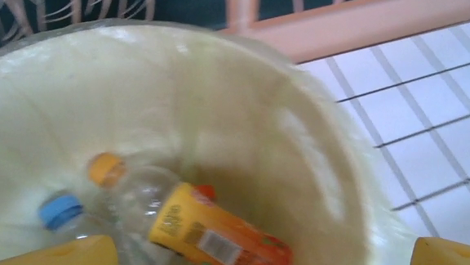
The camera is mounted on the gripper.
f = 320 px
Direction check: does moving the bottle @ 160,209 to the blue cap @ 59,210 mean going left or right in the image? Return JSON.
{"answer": "left"}
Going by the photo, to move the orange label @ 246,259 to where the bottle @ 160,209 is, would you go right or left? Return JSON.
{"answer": "left"}
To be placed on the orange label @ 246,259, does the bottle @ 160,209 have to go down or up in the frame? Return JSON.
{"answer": "down"}
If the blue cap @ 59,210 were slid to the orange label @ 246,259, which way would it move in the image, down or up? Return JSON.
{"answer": "down"}
